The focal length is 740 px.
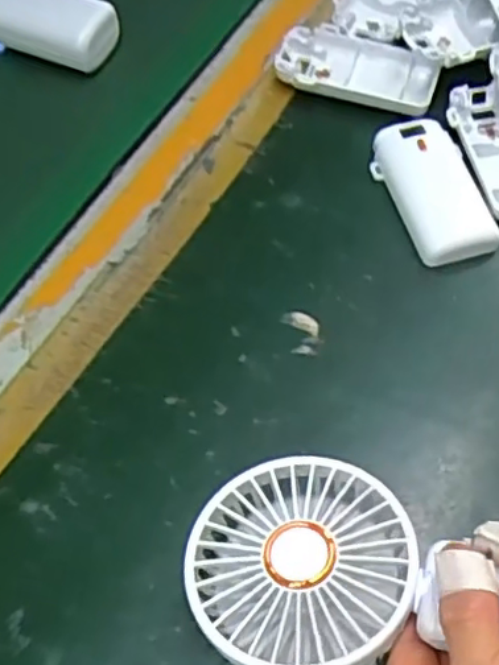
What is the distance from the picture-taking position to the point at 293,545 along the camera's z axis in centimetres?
26.7

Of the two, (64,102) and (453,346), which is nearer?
(453,346)

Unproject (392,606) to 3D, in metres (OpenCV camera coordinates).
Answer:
(0.051, 0.097, 0.249)

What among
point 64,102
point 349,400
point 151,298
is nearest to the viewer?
point 349,400

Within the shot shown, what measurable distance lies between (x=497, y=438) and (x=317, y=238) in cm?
14.7

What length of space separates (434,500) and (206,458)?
0.349 ft

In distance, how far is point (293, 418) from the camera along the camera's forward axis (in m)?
0.35

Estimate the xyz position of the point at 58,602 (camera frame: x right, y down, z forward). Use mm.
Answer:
(-81, 114, 306)

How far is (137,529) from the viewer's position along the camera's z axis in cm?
32.3

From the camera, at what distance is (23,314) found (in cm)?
39.7

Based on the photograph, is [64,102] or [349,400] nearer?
[349,400]

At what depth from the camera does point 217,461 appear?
341 millimetres

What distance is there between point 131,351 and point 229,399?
56 millimetres

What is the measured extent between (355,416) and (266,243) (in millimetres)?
115

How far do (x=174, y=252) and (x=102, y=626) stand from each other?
201mm

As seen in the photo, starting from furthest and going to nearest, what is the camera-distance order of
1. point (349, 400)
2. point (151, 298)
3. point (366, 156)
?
1. point (366, 156)
2. point (151, 298)
3. point (349, 400)

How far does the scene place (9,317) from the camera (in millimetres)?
396

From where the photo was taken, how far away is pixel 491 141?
0.46m

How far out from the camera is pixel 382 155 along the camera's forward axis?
442 mm

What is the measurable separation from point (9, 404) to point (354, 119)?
26.0 cm

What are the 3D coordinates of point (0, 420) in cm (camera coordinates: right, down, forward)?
(-11.5, 4.3, 35.9)

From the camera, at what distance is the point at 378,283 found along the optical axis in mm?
398
